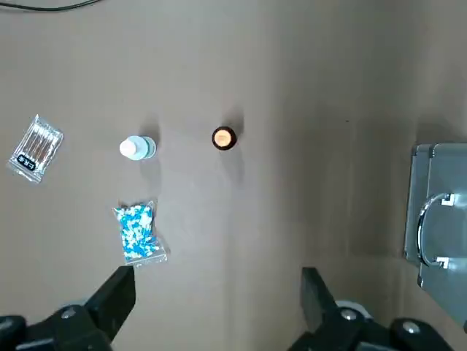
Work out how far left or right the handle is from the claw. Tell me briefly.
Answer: Should be 319 mm right.
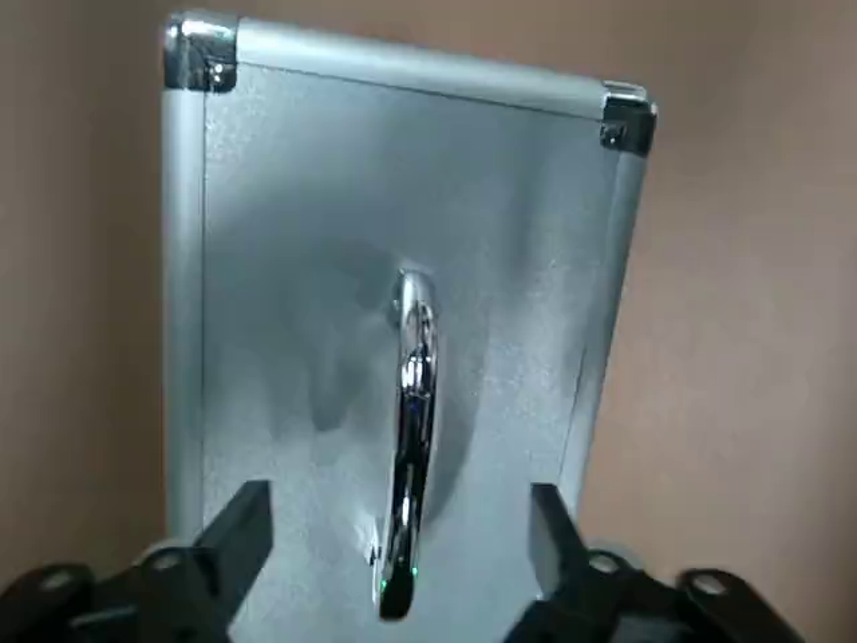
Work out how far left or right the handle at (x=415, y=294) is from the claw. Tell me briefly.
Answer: Should be 4 mm right.
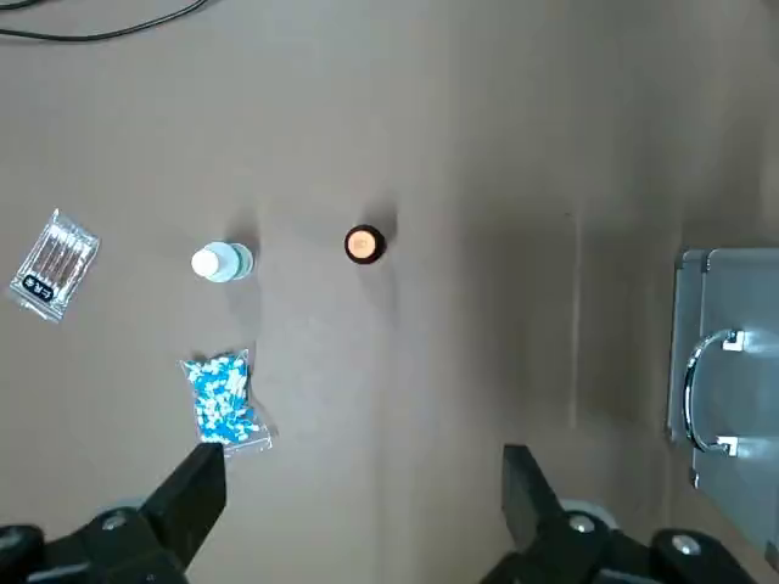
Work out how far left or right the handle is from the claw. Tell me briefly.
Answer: Should be 307 mm right.
